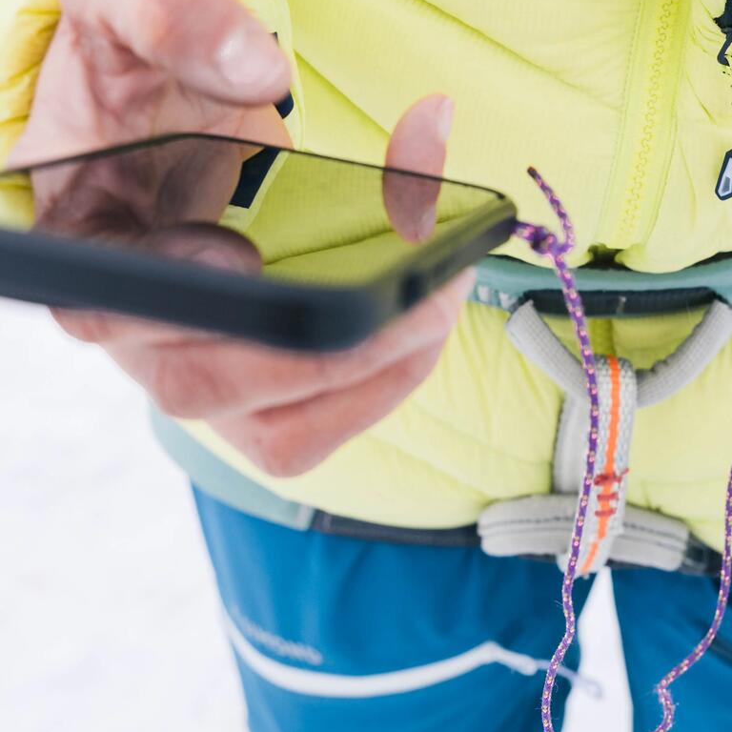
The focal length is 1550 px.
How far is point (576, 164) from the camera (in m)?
0.612
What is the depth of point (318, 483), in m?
0.728
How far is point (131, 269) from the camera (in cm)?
42.4
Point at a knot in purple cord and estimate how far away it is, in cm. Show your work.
Location: (543, 234)
Endpoints: (534, 169), (554, 258)
Span in pixels = √((554 - 534)² + (258 - 169)²) = 91 px
Physical span ≈ 3.0 cm
Distance = focal length × physical span / span in pixels = 1550 × 3.0 / 91 = 51.1 cm
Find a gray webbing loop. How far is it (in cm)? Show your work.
Location: (615, 435)
Endpoints: (559, 559), (715, 301)
Span in pixels = √((715 - 559)² + (559 - 301)²) = 301 px
Physical span ≈ 13.3 cm
Distance = focal length × physical span / span in pixels = 1550 × 13.3 / 301 = 68.5 cm
